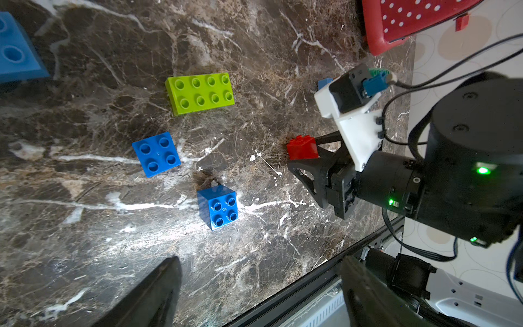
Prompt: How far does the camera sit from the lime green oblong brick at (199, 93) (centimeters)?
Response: I'd say 18.5 cm.

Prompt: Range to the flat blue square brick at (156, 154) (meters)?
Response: Roughly 0.168 m.

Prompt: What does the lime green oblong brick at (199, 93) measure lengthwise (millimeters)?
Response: Roughly 65 mm.

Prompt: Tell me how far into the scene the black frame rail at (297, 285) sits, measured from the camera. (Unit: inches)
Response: About 13.4 in.

